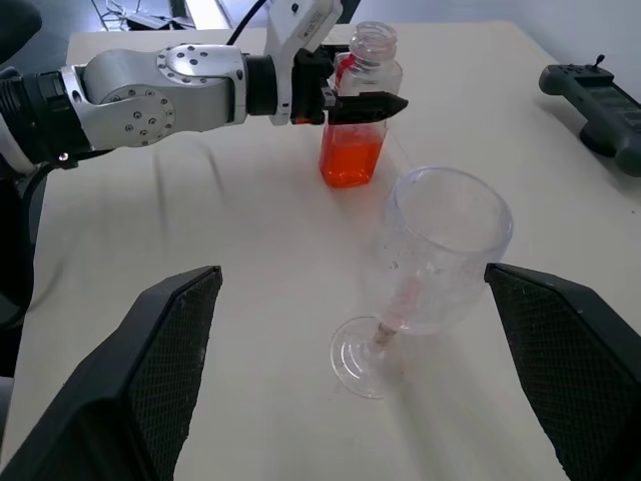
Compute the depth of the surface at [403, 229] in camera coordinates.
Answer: 17.5 cm
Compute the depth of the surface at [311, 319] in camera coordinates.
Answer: 32.7 cm
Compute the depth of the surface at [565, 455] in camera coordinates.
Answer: 7.2 cm
